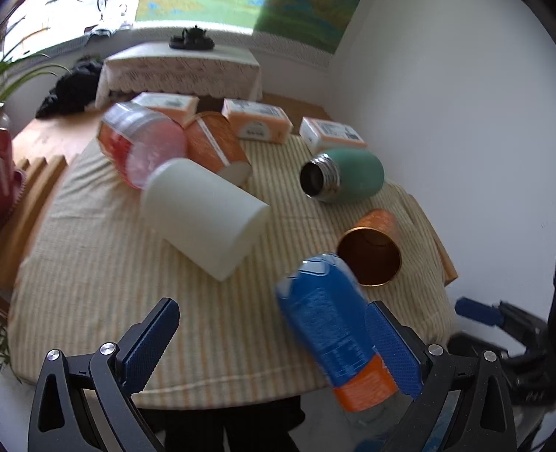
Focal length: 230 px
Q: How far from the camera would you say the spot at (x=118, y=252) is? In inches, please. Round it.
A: 7
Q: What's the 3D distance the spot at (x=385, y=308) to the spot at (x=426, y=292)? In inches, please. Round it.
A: 9
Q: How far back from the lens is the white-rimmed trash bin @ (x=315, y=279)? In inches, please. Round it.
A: white-rimmed trash bin not visible
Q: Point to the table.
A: (x=98, y=277)
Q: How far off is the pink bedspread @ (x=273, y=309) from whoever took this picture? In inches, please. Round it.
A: not in the image
